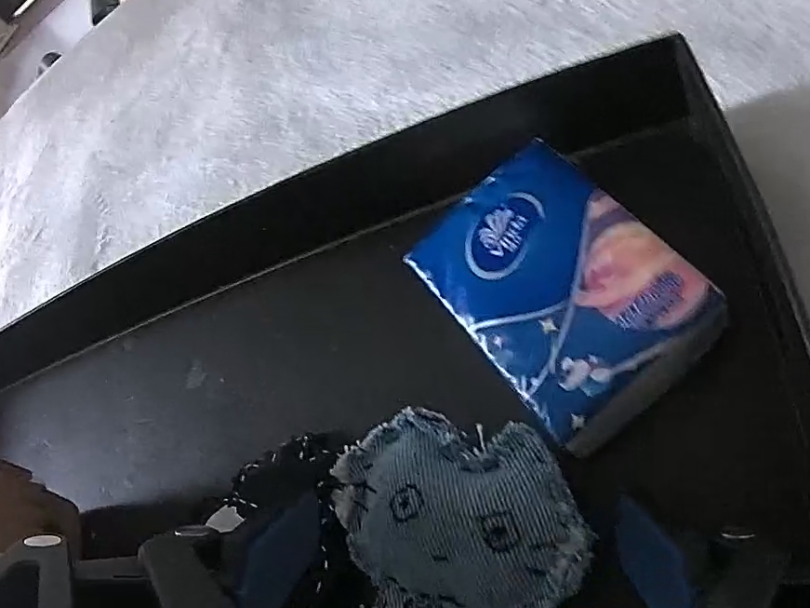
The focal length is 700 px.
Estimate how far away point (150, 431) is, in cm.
21.9
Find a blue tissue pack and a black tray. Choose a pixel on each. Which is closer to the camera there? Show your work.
Blue tissue pack: at (582, 307), depth ≈ 14.7 cm
Black tray: at (272, 319), depth ≈ 21.2 cm
Compare the depths: 14.7 < 21.2
Answer: blue tissue pack
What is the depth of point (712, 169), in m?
0.168
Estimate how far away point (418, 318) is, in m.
0.188
